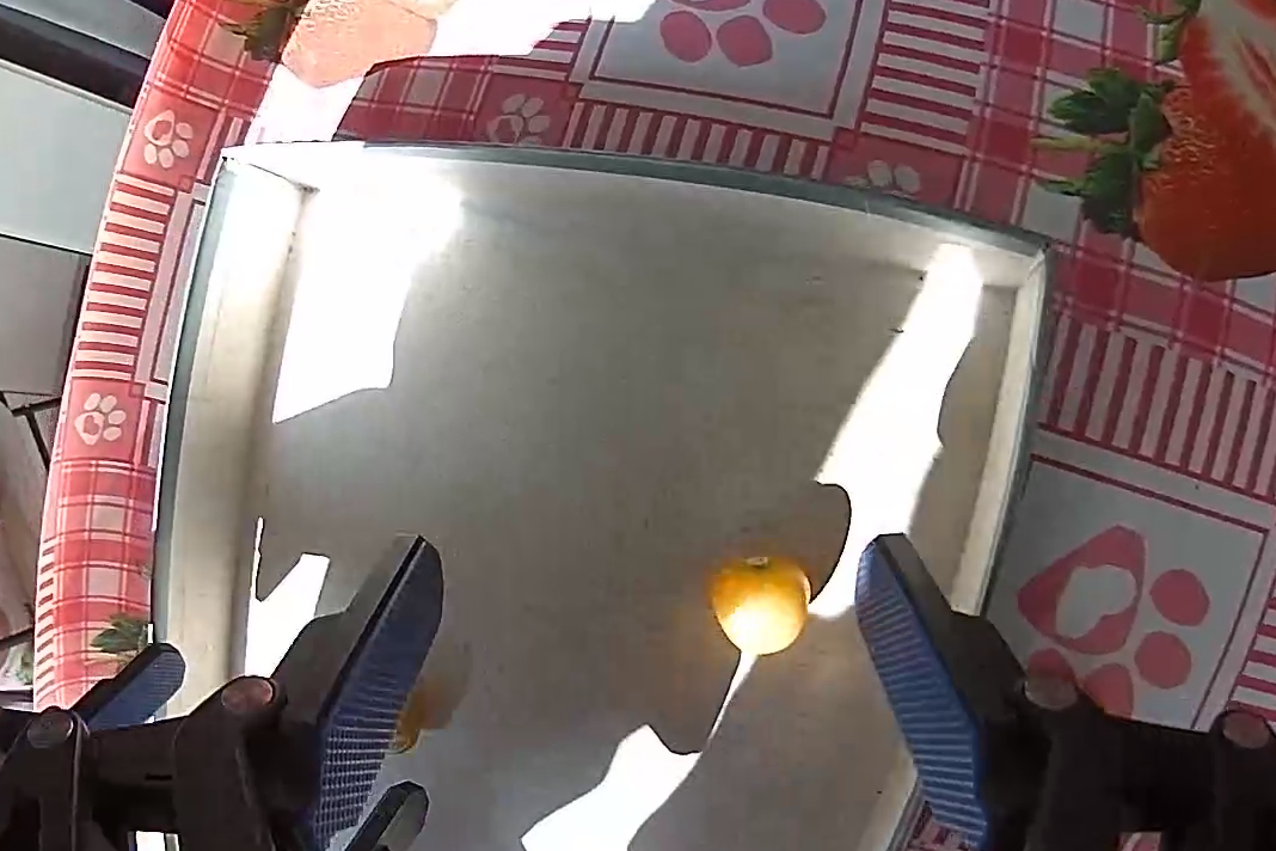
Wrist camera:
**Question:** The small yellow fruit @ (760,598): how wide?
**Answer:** Around 1.9 centimetres, I'd say.

